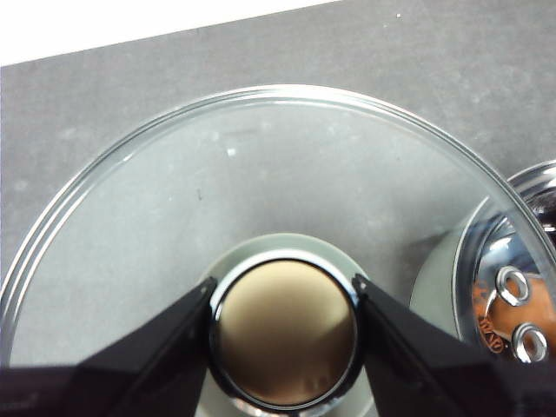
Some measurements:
- estimated depth of the surface at (x=9, y=276): 0.16 metres
- viewer distance to the surface at (x=291, y=129): 0.50 metres
- the surface at (x=0, y=215) range from camera: 0.48 metres
